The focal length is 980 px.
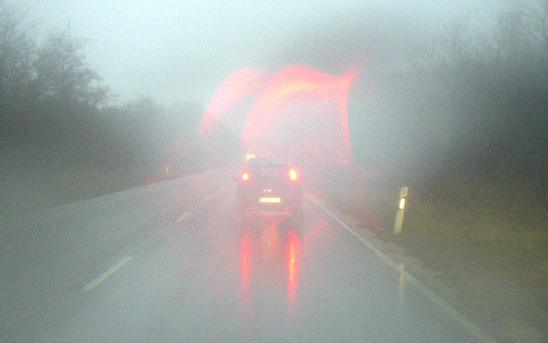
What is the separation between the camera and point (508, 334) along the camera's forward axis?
8.69 metres

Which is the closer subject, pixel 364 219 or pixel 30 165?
pixel 364 219

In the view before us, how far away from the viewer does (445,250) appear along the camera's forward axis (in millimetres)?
15667

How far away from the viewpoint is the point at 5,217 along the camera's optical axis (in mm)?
22680

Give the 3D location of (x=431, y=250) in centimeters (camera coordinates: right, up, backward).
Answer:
(255, -131, -1567)

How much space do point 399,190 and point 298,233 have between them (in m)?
4.83

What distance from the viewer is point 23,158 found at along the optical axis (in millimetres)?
40822

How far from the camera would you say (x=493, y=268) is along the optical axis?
12863mm

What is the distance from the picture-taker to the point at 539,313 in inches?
367

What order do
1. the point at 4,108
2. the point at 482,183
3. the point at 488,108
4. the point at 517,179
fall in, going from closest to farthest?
the point at 517,179 → the point at 482,183 → the point at 488,108 → the point at 4,108

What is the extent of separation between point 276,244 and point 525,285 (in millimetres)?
11881

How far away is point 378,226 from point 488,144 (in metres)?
12.9

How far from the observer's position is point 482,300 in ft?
33.7

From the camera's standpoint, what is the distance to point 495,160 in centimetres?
2932

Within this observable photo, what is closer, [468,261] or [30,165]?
[468,261]

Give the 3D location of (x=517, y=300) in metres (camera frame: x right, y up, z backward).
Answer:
(2.56, -1.37, -10.21)

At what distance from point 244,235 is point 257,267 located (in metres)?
0.83

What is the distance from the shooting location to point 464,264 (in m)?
13.3

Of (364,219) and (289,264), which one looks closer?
(364,219)

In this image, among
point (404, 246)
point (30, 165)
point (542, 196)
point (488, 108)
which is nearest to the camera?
point (404, 246)

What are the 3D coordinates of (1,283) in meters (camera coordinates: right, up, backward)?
(-3.20, -1.35, -11.54)

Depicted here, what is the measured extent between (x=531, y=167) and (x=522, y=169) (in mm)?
303

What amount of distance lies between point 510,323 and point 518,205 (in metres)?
17.2
